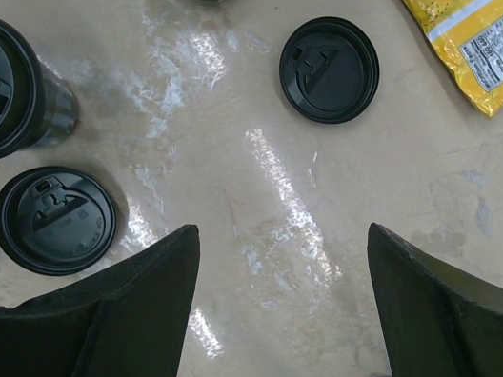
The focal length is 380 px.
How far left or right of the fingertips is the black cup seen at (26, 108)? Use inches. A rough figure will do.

6 in to the left, roughly.

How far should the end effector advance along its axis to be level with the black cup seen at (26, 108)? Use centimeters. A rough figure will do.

It's 10 cm.

